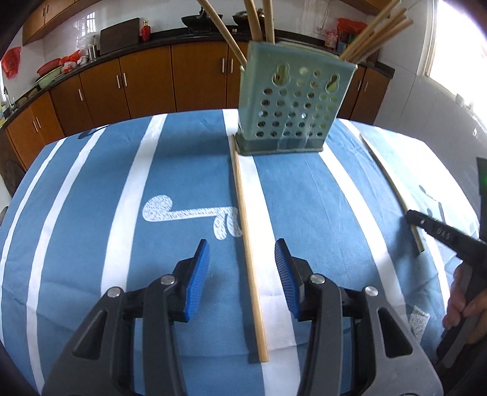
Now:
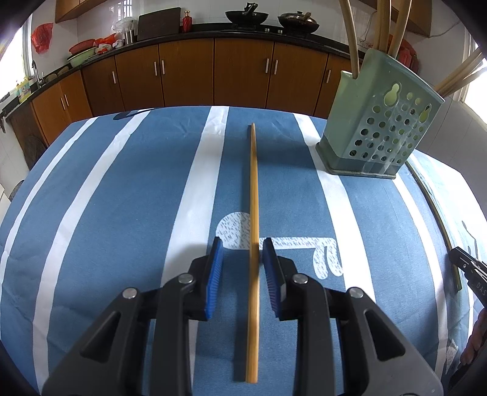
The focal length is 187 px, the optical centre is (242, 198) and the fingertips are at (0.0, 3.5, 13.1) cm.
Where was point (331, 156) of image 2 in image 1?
[242, 140]
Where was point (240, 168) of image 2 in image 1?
[166, 163]
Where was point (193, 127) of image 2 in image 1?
[136, 137]
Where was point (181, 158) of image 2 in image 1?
[124, 163]
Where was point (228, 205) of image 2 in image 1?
[153, 191]
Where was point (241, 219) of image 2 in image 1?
[160, 200]
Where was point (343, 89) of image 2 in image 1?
[242, 80]
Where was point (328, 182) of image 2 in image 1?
[240, 162]
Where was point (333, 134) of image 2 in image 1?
[241, 121]
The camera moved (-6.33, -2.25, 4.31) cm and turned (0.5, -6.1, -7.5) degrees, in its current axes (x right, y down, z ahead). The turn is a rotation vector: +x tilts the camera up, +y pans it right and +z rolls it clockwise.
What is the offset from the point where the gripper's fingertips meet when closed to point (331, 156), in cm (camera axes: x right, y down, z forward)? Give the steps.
In image 1: (242, 140)
Lens distortion: too large to triangulate
Estimated depth ≈ 18.6 cm
Right of the camera ≈ 9.8 cm
Down from the camera ≈ -4.7 cm
Offset = (right, down, depth) - fingertips = (9.8, -4.7, 18.6) - (0.0, 3.5, 13.1) = (9.8, -8.2, 5.5) cm
Is that point where the fingertips would close? no
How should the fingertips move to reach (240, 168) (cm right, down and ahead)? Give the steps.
In image 1: (166, 163)
Lens distortion: too large to triangulate
Estimated depth ≈ 18.1 cm
Right of the camera = (x - centre x) * depth / focal length = (240 - 242) * 18.1 / 187 = -0.2 cm
Down from the camera = (y - centre y) * depth / focal length = (168 - 198) * 18.1 / 187 = -2.9 cm
Offset = (right, down, depth) - fingertips = (-0.2, -2.9, 18.1) - (0.0, 3.5, 13.1) = (-0.2, -6.4, 5.0) cm
Is that point where the fingertips would close? no
